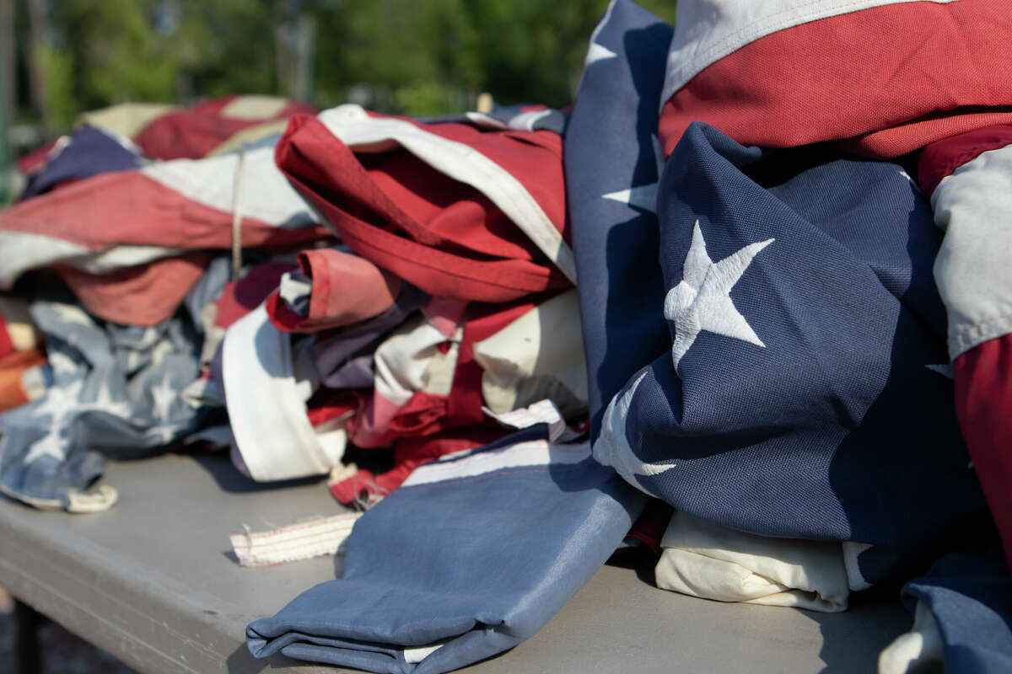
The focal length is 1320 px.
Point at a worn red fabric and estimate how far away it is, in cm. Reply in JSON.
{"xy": [432, 209], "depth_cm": 89.7}
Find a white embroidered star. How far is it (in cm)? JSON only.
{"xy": [708, 296], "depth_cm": 69.8}
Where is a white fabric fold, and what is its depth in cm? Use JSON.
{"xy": [750, 567], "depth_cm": 71.6}
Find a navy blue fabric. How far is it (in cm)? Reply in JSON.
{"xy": [813, 359], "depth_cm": 66.0}
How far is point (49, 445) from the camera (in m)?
1.029
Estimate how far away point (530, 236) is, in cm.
86.0
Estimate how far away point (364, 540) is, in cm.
80.0
